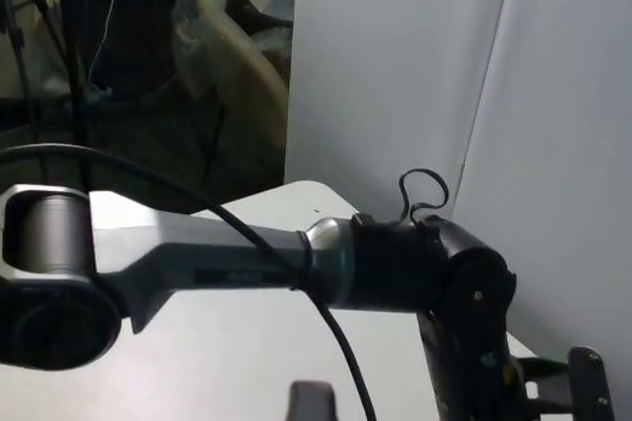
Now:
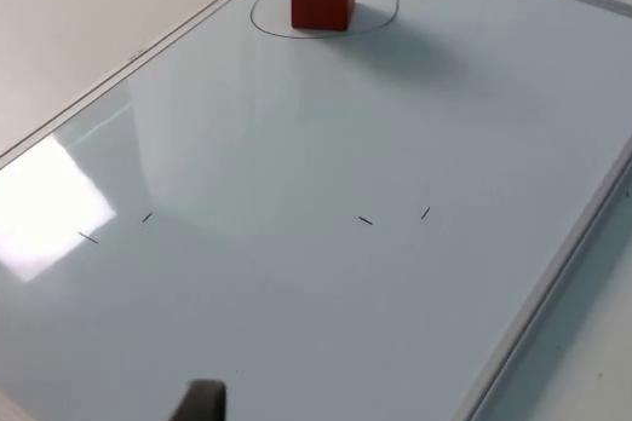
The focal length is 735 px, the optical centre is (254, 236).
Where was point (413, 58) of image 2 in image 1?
out of view
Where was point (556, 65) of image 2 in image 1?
out of view
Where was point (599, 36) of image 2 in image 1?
out of view
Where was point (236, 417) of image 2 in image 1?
out of view
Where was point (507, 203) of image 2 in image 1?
out of view
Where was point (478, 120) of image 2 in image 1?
out of view
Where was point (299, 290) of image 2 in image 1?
out of view
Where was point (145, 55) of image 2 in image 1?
out of view
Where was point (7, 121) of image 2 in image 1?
out of view
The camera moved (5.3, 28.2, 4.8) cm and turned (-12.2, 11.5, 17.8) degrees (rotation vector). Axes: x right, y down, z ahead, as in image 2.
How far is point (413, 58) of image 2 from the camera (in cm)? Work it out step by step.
Same point in image 1: out of view, so can't triangulate
Estimated depth ≈ 61.7 cm
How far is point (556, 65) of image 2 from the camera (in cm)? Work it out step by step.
Same point in image 1: out of view, so can't triangulate
Estimated depth ≈ 60.3 cm
